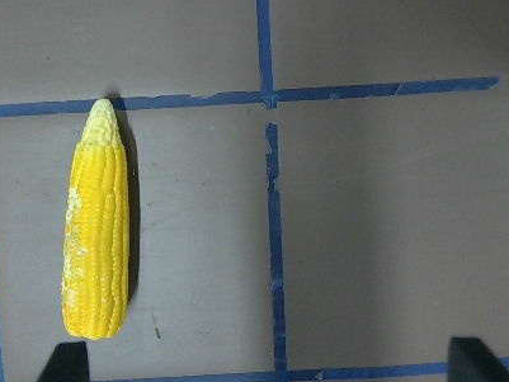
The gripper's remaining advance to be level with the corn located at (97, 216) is 28 centimetres.
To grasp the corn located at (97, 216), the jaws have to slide left.
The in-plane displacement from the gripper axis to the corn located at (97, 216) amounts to 11 centimetres to the left and 3 centimetres down.
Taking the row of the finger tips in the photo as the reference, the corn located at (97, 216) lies above it.
